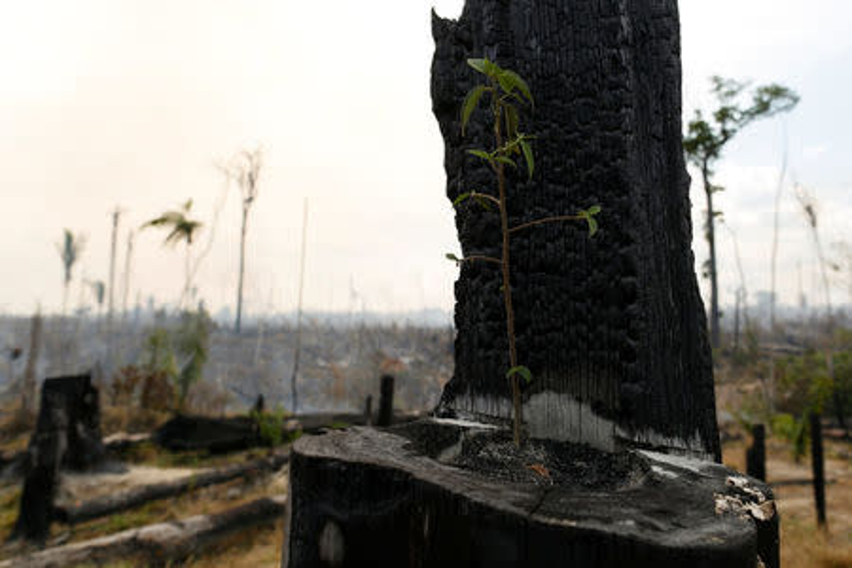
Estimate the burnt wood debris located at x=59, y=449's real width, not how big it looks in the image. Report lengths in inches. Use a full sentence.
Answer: The estimated width of the burnt wood debris located at x=59, y=449 is 19.3 in.
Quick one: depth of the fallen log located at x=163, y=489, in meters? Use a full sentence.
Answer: Along the camera's viewing axis, the fallen log located at x=163, y=489 is 3.991 m out.
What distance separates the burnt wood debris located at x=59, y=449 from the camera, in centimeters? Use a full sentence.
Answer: The range from the camera to the burnt wood debris located at x=59, y=449 is 367.7 cm.
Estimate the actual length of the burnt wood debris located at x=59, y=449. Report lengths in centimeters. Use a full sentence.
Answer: Lengthwise, the burnt wood debris located at x=59, y=449 comes in at around 114.9 cm.
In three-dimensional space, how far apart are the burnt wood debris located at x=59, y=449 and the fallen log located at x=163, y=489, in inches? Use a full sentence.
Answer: The 3D distance between the burnt wood debris located at x=59, y=449 and the fallen log located at x=163, y=489 comes to 28.1 in.
